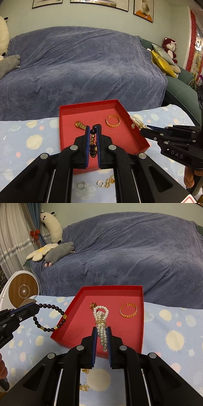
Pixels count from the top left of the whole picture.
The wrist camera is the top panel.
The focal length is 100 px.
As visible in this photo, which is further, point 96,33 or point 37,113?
point 96,33

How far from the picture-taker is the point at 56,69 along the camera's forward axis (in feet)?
2.504

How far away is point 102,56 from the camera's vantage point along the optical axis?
104.6cm

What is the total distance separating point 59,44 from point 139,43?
4.014ft

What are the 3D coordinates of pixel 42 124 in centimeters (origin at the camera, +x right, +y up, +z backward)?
(-22.2, -8.5, -30.9)

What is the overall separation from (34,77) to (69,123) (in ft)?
1.936

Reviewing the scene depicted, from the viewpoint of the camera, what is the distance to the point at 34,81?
620 millimetres

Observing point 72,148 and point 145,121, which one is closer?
point 72,148

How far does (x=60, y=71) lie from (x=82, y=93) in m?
0.273

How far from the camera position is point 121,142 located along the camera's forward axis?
29.6cm

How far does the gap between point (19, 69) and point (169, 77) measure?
189.4cm

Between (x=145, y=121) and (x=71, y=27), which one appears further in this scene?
(x=71, y=27)

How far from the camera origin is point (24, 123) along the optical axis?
283 mm

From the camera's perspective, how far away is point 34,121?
0.306 m

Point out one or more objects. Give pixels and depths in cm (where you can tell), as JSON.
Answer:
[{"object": "blue-grey throw", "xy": [78, 65], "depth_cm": 85.6}, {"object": "dark bead bracelet", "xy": [93, 140]}, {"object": "gold hoop earring", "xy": [100, 183]}, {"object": "silver ring", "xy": [81, 185]}, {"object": "red box", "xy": [125, 112], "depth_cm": 36.3}, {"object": "gold chain", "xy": [110, 182]}]

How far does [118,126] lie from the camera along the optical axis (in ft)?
1.150

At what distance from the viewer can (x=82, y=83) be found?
731 millimetres

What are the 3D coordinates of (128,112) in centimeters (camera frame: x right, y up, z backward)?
(12.6, -4.8, -42.8)
